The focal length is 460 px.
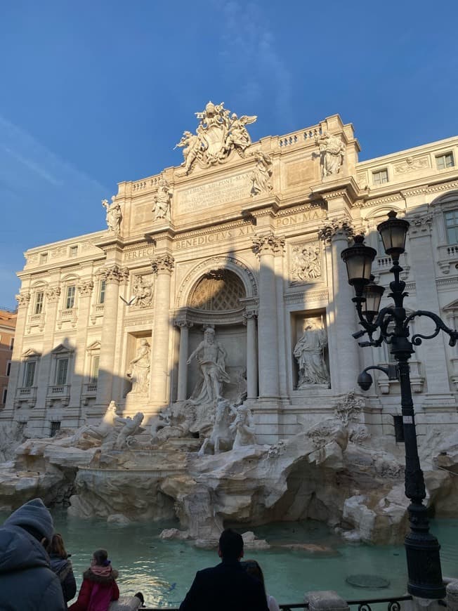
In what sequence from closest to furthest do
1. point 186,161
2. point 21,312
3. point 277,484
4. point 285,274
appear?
point 277,484 < point 285,274 < point 186,161 < point 21,312

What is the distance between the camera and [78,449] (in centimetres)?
1634

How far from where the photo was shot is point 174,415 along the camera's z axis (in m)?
18.7

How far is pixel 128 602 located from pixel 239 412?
964 cm

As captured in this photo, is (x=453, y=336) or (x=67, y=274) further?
(x=67, y=274)

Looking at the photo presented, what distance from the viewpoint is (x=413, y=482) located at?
224 inches

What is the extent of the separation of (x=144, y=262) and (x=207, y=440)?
11311mm

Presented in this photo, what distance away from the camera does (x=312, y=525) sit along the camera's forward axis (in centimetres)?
1241

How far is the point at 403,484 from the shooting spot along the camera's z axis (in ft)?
40.3

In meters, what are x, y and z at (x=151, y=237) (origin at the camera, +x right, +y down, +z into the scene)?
(-3.82, -3.37, 22.61)

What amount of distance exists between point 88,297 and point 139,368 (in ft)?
19.7

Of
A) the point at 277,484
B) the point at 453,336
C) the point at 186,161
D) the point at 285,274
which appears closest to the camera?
the point at 453,336

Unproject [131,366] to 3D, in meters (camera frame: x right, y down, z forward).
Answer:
(-4.77, 3.01, 22.53)

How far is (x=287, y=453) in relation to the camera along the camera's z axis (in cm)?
1242

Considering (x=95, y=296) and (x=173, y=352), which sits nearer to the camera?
(x=173, y=352)

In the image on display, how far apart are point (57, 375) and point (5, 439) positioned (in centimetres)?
438

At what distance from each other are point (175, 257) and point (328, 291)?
25.7 feet

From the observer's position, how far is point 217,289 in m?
22.4

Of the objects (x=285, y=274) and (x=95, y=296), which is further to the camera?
(x=95, y=296)

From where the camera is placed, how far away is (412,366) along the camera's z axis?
16.8 m

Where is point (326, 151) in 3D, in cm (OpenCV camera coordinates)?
(409, -643, 1917)

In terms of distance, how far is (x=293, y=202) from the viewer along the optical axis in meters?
19.7

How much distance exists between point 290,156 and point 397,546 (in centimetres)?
1620
